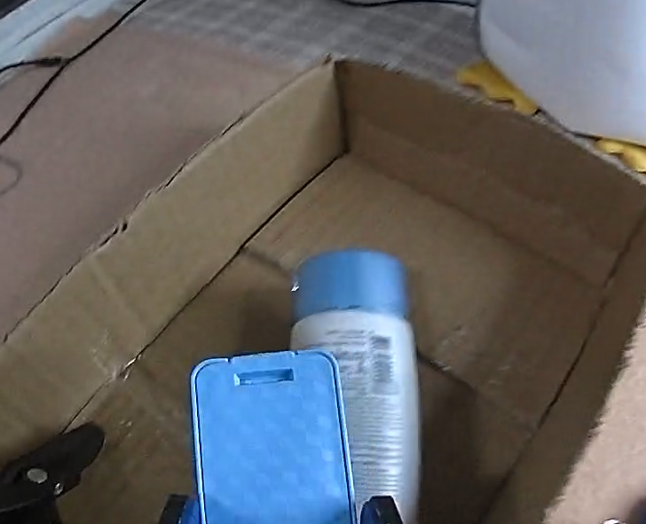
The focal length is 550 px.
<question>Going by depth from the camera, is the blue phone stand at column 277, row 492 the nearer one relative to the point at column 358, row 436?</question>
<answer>Yes.</answer>
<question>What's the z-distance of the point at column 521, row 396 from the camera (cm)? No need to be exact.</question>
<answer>20 centimeters.</answer>
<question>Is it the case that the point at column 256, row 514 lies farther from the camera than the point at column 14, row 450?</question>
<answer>No.</answer>
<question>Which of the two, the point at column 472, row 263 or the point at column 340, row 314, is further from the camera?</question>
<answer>The point at column 472, row 263.</answer>
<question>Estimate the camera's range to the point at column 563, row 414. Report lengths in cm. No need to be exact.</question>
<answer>18 centimeters.</answer>
